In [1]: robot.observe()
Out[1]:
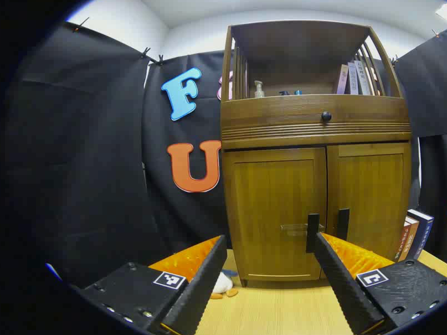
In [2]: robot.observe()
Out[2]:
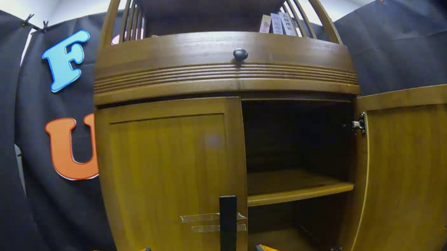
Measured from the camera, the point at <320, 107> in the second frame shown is 48.9 centimetres away.
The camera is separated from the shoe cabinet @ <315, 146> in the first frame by 38.1 centimetres.
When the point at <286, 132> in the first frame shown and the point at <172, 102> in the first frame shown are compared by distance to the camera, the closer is the point at <286, 132> in the first frame shown.
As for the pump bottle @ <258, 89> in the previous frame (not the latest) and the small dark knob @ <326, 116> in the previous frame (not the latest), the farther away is the pump bottle.
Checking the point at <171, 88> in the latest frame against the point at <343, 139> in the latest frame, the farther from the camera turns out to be the point at <343, 139> in the latest frame.
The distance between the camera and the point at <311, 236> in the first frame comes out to 37.8 centimetres.
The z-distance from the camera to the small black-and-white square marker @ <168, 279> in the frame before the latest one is 7.4 centimetres.
